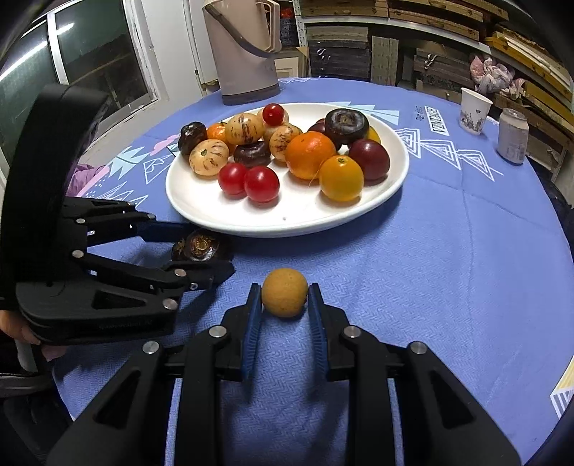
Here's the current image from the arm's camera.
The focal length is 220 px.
Question: Estimate depth: the spot at [295, 76].
Answer: 1.131 m

Question: Depth reading at the spot at [274, 333]?
Answer: 0.127 m

Question: I want the depth gap: how far behind the spot at [163, 274] is the spot at [344, 257]?
Answer: 0.051 m

Question: What depth does the camera see the spot at [435, 97] at?
Answer: 0.422 m

